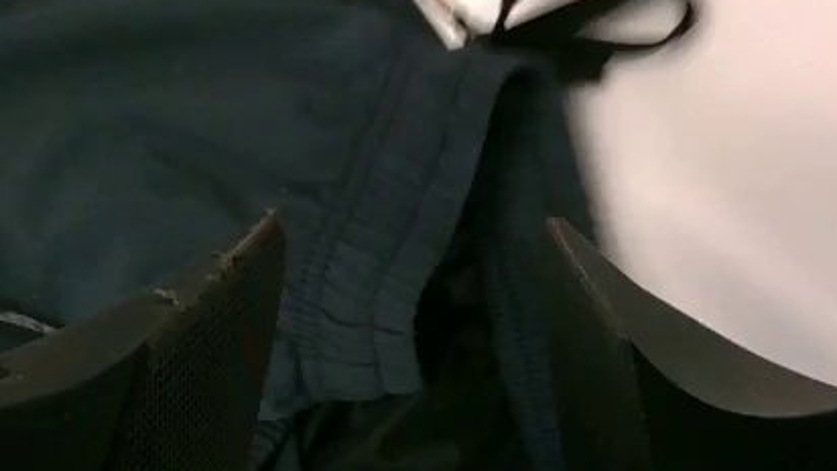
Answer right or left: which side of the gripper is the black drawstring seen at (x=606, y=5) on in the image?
right

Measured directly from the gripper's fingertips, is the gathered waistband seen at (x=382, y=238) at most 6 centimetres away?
no

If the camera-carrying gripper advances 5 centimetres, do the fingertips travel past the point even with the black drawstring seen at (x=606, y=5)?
no

